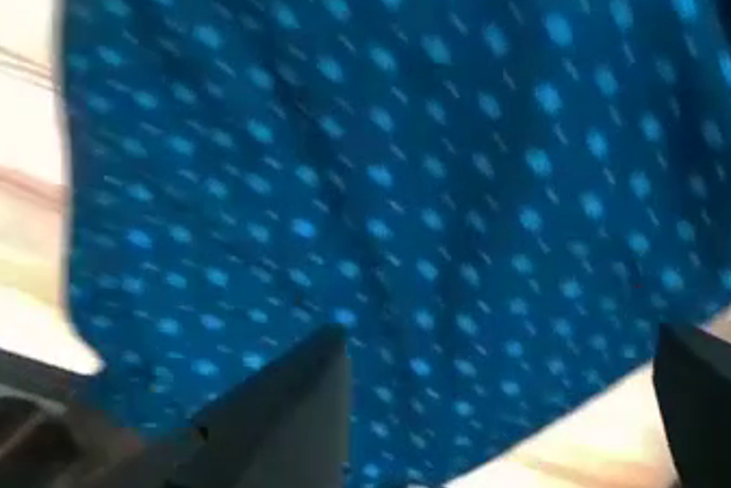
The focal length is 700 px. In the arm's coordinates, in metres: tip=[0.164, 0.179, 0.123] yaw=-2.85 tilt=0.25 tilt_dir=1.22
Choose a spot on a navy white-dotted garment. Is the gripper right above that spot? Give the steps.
Navy white-dotted garment: at (489, 94)
Going straight down, the gripper lands at: (537, 143)
Error right in the image ≈ -0.013 m
Error up in the image ≈ 0.010 m
Image right, in the arm's axes = (cos(yaw), sin(yaw)) = (cos(-2.85), sin(-2.85)) = (-0.958, -0.287)
Image up, in the arm's axes = (-sin(yaw), cos(yaw)) = (0.287, -0.958)
Move = error right × image right + error up × image up = -0.013 × (-0.958, -0.287) + 0.010 × (0.287, -0.958) = (0.015, -0.006) m
Goal = tip + move = (0.164, 0.179) + (0.015, -0.006) = (0.179, 0.173) m
Length of the move = √(0.015² + (-0.006)²) = 0.016 m
Lined up (within 0.02 m)? 0.016 < 0.02, so yes
